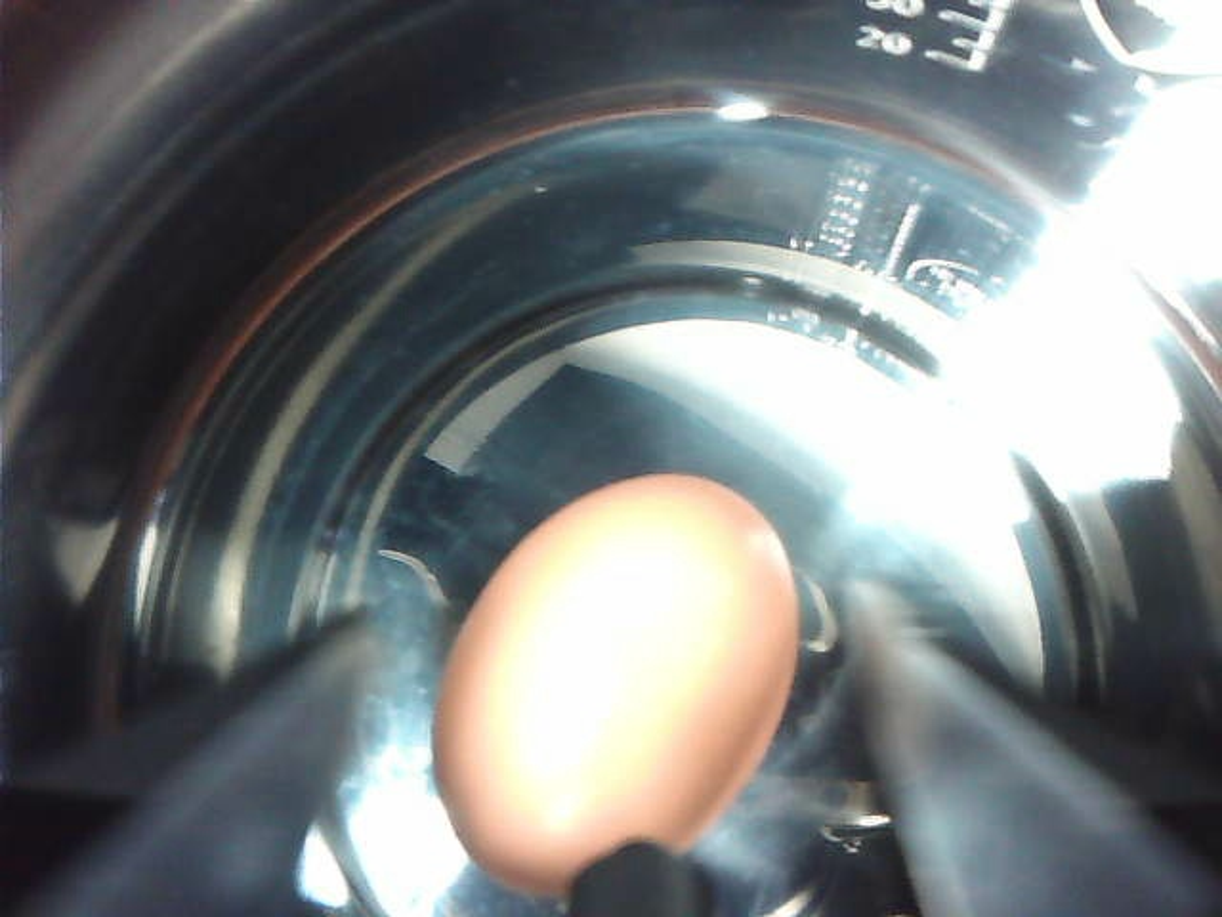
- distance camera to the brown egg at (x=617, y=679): 9.0 cm
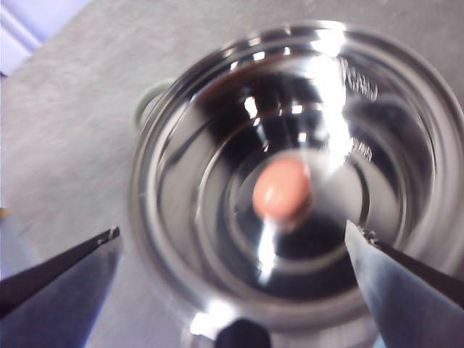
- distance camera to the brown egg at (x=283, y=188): 26.6 cm
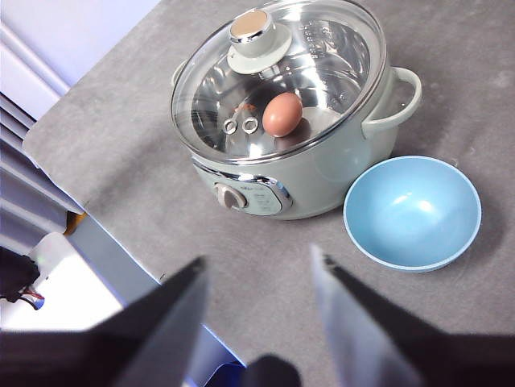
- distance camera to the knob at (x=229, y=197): 38.0 cm
